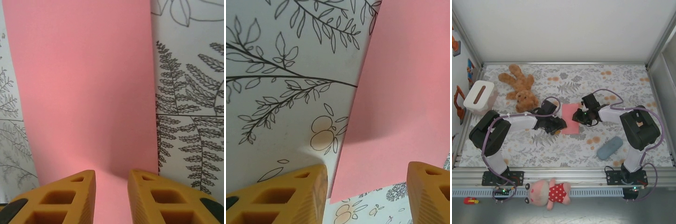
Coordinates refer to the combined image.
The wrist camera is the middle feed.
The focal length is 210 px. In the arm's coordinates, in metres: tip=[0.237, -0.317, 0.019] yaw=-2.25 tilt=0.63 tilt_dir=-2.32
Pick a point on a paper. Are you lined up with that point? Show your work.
Paper: at (430, 72)
Where the gripper would land, going straight down: (353, 159)
Error right in the picture ~ 0.046 m
Error up in the picture ~ 0.033 m
Picture right, in the arm's axes = (cos(yaw), sin(yaw)) = (cos(-2.25), sin(-2.25)) = (-0.628, -0.778)
Picture up, in the arm's axes = (-sin(yaw), cos(yaw)) = (0.778, -0.628)
Move = error right * picture right + error up * picture up = 0.046 * (-0.628, -0.778) + 0.033 * (0.778, -0.628) = (-0.003, -0.057) m
Goal = tip + move = (0.237, -0.317) + (-0.003, -0.057) = (0.234, -0.374) m
Distance to move = sqrt((-0.003)**2 + (-0.057)**2) = 0.057 m
Lined up (within 0.02 m)? 0.057 >= 0.02, so no
